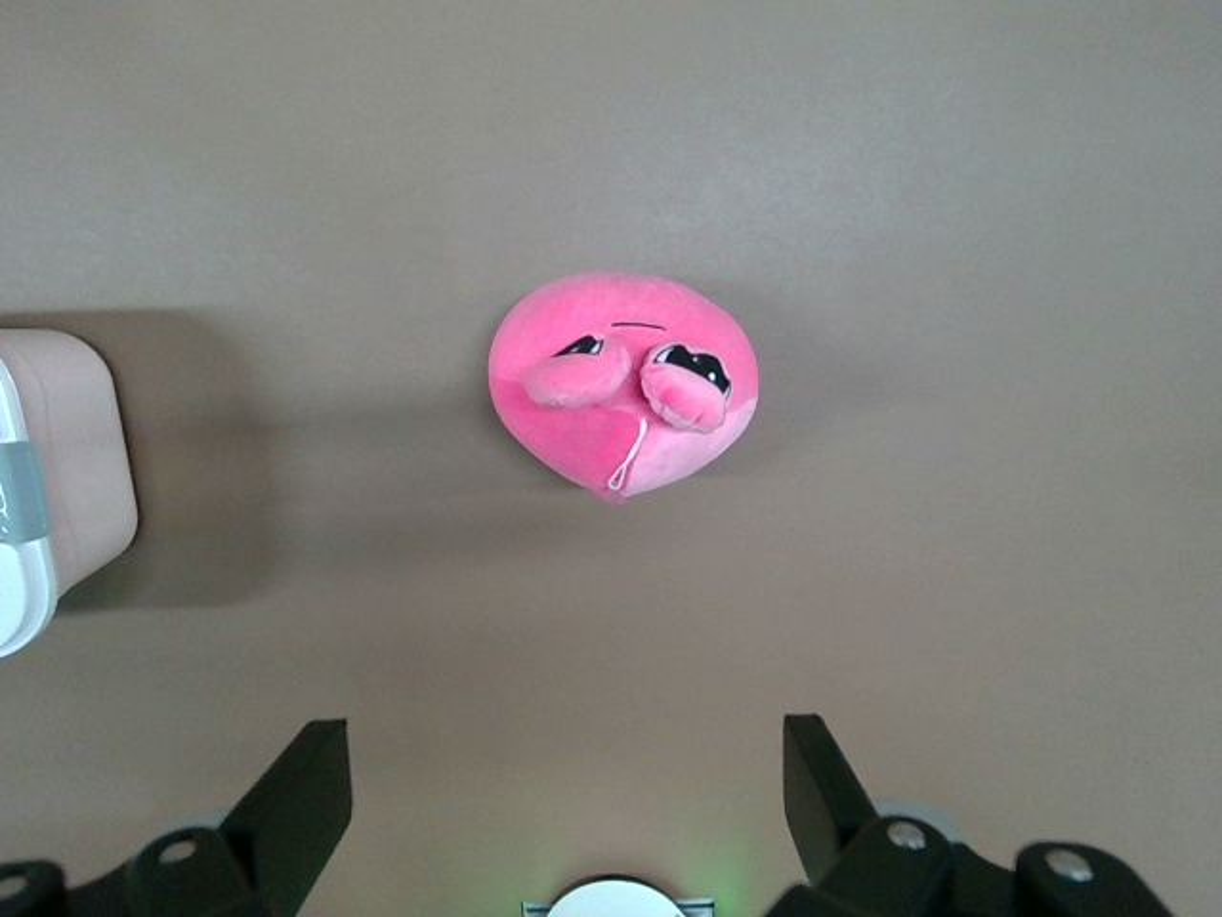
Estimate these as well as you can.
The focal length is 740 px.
Operator: How wide is the toy from the gripper's point of view, in cm? Just the number.
Robot: 16.3
Operator: what depth is the box at
I need it in cm. Just the number.
Robot: 52.0
Operator: What's the depth to the toy, in cm? Just the number.
Robot: 43.9
